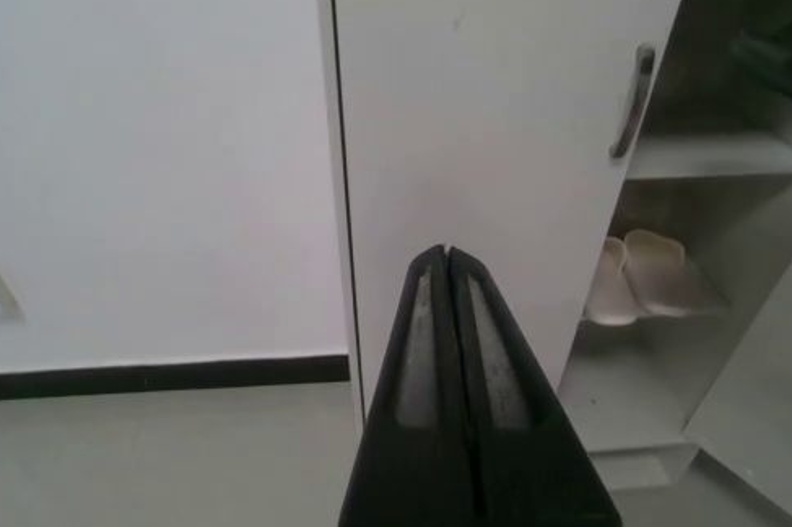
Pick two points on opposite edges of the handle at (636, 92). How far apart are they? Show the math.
Physical span ≈ 9.0 cm
Endpoints: (620, 156), (649, 45)
Span in pixels = √((649 - 620)² + (156 - 45)²) = 115 px
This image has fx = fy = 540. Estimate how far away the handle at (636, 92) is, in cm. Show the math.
Depth = focal length × physical span / span in pixels = 540 × 9.0 / 115 = 42.3 cm
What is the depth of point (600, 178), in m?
0.475
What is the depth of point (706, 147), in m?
0.591
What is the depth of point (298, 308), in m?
0.922
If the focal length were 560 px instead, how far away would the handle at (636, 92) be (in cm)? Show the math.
Depth = focal length × physical span / span in pixels = 560 × 9.0 / 115 = 43.8 cm
